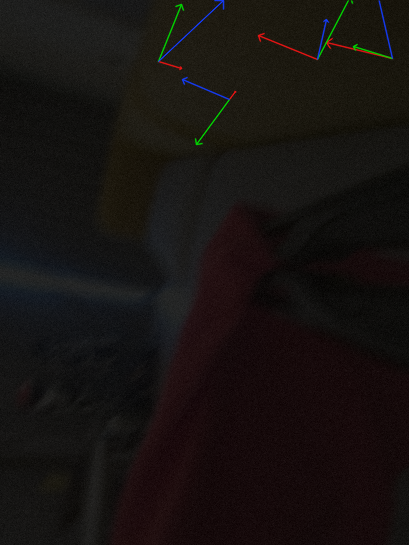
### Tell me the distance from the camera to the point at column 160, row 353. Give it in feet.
10.5 ft or so.

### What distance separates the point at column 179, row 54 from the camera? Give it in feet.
2.4 ft, roughly.

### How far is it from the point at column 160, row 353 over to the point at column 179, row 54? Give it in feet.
Straight line: 8.9 ft.

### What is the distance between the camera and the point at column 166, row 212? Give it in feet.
6.6 ft or so.

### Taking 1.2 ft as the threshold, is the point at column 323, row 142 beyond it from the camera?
yes

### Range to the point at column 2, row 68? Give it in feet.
9.2 ft.

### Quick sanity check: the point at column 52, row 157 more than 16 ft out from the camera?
no

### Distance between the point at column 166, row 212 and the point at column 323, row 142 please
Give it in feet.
Best guess: 4.3 ft.

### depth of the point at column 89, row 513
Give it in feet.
7.0 ft, roughly.

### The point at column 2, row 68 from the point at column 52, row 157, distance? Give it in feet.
Roughly 2.3 ft.

